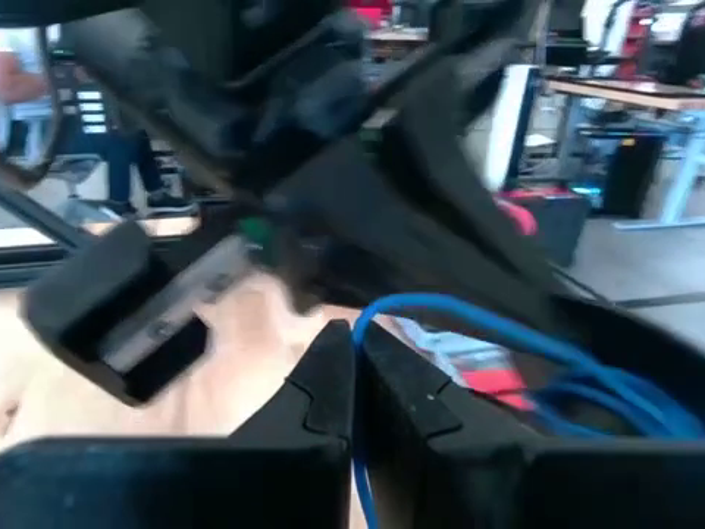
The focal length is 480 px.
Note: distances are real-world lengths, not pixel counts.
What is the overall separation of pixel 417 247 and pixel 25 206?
50.0 centimetres

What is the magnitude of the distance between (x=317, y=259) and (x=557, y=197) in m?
2.164

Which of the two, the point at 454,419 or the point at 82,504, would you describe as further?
the point at 454,419

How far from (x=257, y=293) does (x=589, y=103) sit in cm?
351.6

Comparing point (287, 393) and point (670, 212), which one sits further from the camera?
point (670, 212)

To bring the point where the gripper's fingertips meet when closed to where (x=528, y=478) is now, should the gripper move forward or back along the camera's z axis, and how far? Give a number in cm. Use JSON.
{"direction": "back", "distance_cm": 7.1}

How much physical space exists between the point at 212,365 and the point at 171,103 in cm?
30.0

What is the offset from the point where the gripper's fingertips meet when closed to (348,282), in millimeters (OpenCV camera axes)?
(-1, -13, 36)

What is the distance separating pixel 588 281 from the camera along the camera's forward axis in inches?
89.23

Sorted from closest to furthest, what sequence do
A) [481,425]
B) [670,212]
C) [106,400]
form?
[481,425], [106,400], [670,212]

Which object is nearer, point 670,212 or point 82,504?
point 82,504

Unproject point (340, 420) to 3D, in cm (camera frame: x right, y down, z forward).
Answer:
(-0.2, 2.0, 6.2)

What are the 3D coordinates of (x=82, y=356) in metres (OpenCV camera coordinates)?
(-0.063, 0.021, 0.105)

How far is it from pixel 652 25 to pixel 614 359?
12.651 ft

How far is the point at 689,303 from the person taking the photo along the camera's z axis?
213.1 centimetres

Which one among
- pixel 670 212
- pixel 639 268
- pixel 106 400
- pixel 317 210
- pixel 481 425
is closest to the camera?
pixel 481 425

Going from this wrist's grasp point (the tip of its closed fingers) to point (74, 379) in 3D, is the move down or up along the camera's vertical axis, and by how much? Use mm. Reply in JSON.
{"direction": "down", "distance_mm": 78}

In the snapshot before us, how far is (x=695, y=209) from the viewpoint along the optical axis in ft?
10.526

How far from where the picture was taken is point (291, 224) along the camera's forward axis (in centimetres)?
12.0

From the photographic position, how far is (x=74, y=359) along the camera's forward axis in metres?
0.102

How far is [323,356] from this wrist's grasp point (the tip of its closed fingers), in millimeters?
27

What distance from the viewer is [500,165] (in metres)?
2.511

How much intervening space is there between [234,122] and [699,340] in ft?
7.328

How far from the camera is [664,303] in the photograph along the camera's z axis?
213.0 cm

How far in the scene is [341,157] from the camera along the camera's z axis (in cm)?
12.1

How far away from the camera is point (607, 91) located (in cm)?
295.5

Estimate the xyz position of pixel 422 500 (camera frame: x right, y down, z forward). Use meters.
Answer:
(0.009, 0.031, 0.063)
